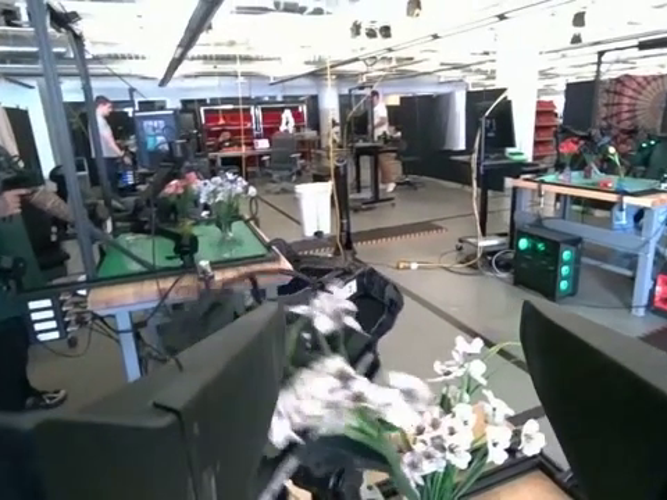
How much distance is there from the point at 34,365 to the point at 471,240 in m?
3.68

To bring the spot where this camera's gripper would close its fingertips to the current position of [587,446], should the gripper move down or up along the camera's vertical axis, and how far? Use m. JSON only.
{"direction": "down", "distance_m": 0.018}

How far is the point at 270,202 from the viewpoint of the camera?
566.7 cm

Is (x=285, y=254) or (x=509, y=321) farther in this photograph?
(x=509, y=321)

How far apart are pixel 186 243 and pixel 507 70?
12.809 feet

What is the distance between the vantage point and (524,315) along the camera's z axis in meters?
0.10

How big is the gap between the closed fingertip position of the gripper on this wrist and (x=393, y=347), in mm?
2842

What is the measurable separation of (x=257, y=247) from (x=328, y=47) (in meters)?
3.70

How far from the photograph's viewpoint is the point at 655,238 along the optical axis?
2904 millimetres

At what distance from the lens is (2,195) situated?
1.61 m

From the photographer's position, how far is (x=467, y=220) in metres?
5.46

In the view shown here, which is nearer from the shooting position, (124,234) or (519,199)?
(124,234)

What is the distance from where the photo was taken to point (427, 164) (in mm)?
5510

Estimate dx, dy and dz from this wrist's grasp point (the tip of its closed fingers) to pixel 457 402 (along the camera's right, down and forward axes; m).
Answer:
(0.109, 0.134, 0.338)

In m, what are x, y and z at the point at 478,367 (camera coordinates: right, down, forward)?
(0.151, 0.122, 0.465)

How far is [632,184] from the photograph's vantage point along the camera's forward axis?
306.9 cm

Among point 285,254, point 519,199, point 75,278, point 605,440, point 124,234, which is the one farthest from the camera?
point 519,199

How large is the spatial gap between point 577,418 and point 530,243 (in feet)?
12.37

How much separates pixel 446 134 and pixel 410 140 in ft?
1.42

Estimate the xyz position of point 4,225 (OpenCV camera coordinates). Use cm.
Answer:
(-117.5, -8.7, 166.7)

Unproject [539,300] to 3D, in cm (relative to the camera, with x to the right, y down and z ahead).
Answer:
(158.4, 38.8, 340.0)

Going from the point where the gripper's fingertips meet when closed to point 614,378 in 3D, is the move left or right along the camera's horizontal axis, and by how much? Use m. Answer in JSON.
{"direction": "right", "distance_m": 0.031}

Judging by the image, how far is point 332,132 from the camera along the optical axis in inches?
207.72

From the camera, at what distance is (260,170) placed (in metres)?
5.33

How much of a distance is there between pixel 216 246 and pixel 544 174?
278.4 cm

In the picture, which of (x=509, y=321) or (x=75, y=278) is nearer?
(x=75, y=278)

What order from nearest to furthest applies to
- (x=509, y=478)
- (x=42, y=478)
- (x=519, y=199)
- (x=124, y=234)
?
1. (x=42, y=478)
2. (x=509, y=478)
3. (x=124, y=234)
4. (x=519, y=199)
